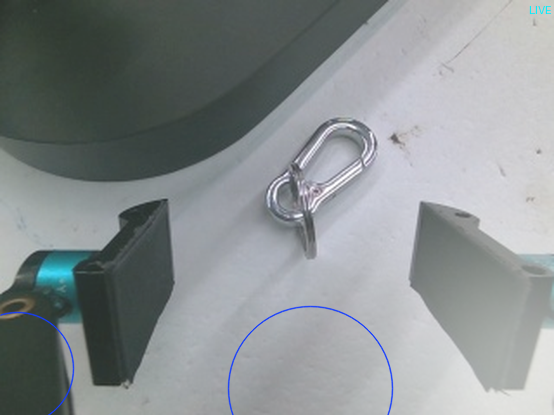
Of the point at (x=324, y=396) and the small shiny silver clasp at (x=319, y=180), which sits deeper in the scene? small shiny silver clasp at (x=319, y=180)
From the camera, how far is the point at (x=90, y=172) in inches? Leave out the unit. 5
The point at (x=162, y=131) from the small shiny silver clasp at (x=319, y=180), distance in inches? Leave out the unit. 2
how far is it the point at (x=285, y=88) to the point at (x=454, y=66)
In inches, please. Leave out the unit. 3
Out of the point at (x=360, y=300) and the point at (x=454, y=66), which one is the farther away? point at (x=454, y=66)
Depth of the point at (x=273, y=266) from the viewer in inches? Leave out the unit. 5
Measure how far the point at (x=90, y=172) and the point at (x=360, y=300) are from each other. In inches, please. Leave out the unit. 4
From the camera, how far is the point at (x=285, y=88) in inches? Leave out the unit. 6
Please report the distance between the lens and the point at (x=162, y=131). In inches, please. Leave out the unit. 4
